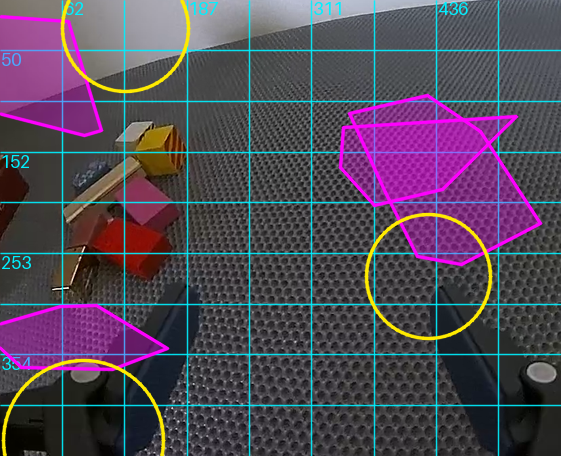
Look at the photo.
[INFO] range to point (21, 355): 25cm
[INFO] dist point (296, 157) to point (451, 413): 20cm
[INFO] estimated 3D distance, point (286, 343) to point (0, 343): 23cm
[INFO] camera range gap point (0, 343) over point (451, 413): 11cm
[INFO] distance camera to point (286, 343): 20cm
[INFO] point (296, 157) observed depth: 29cm
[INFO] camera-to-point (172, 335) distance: 10cm
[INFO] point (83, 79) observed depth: 65cm
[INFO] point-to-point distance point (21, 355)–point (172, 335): 23cm
